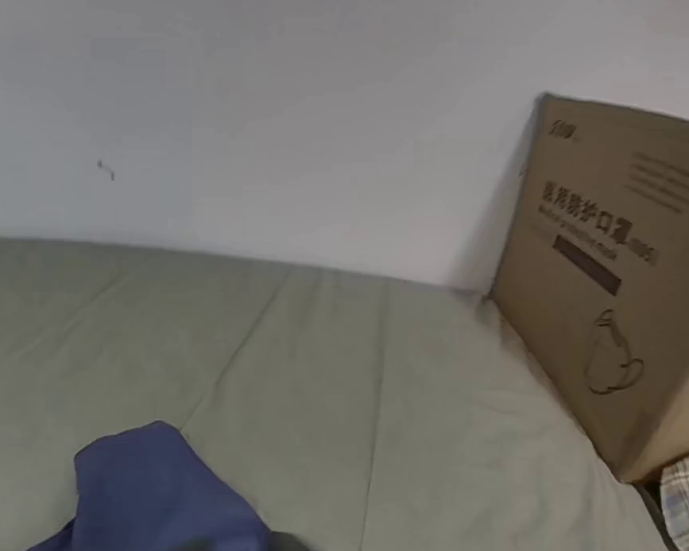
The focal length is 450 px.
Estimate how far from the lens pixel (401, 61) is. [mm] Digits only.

878

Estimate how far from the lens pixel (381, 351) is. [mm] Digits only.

714

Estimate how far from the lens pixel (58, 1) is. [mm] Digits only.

718

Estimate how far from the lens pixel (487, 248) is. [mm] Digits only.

1064

